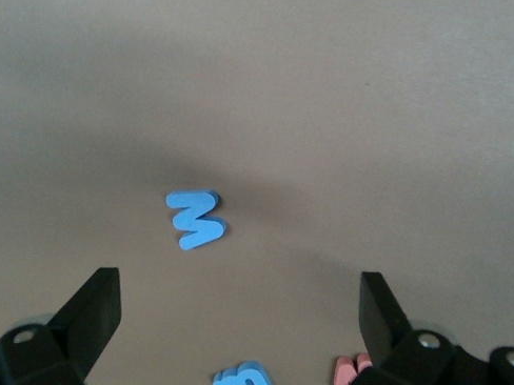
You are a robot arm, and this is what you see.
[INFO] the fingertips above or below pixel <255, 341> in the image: above
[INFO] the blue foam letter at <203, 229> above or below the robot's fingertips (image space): above
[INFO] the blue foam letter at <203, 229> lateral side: left
